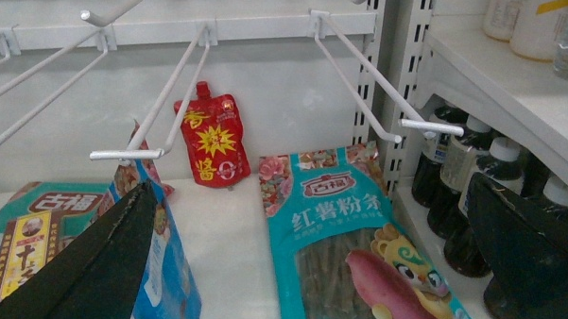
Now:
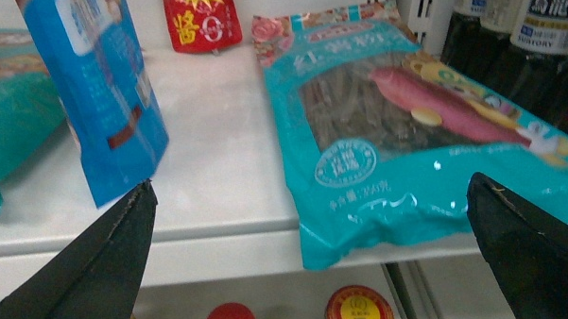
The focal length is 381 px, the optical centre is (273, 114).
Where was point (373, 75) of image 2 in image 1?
[349, 259]
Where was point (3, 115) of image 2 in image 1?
hidden
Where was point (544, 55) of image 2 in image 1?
hidden
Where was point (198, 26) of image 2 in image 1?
[216, 169]
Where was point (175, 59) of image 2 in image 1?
[197, 195]
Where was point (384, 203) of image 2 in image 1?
out of view
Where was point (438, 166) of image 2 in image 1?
out of view
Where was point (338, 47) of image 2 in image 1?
[326, 212]
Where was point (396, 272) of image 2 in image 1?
out of view
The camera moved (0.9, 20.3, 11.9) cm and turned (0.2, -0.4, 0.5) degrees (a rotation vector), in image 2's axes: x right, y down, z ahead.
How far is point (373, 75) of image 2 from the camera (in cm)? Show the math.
Same point in image 1: (349, 259)
Lens distortion: small
Corrected for the turn = (349, 259) rotated by (-0.2, 0.4, -0.5) degrees = (353, 260)
Disparity in y = 260 - 75 = 185 px
Pixels from centre = 260 - 114 = 146 px
Depth = (focal length × move down - pixels from centre × move ahead) / disparity = (381 × 20.3 - 146 × 11.9) / 185 = (7734.3 - 1737.4) / 185 = 5996.9 / 185 = 32.4 cm
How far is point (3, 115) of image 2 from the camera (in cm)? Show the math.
Same point in image 1: hidden, so can't triangulate
Depth by eye ≈ 27.3 cm
